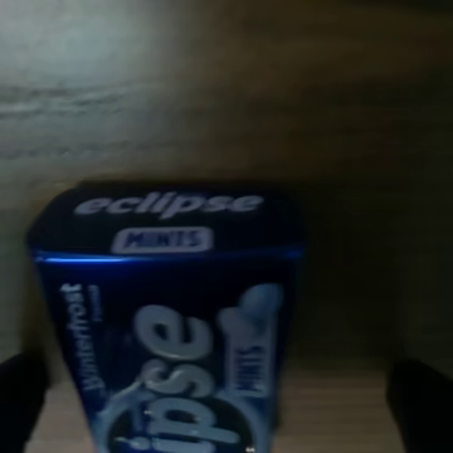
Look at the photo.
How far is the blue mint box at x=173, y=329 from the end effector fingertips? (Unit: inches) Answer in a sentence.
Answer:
Measured from the fingertips, the blue mint box at x=173, y=329 is 1.6 inches away.
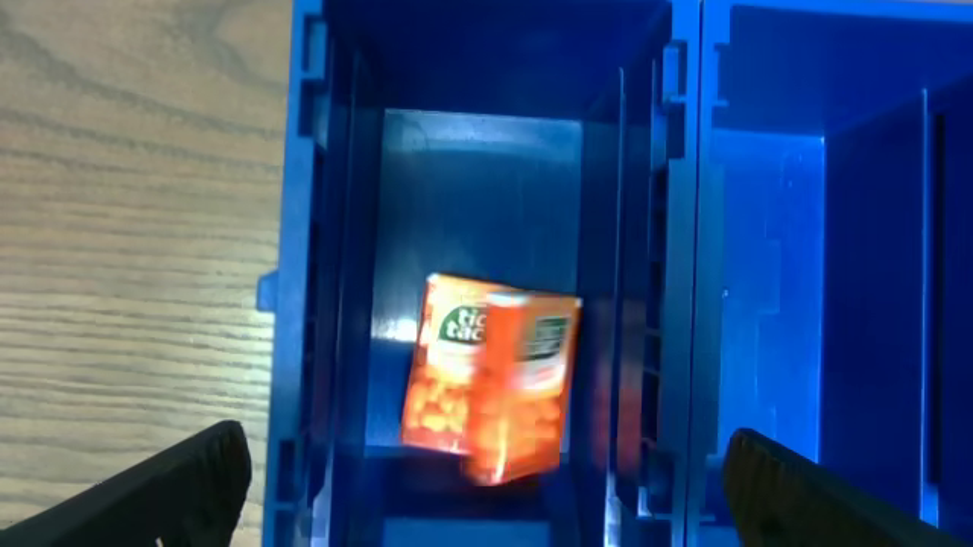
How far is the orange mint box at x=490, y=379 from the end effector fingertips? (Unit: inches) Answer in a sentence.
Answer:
Measured from the fingertips, the orange mint box at x=490, y=379 is 2.7 inches away.
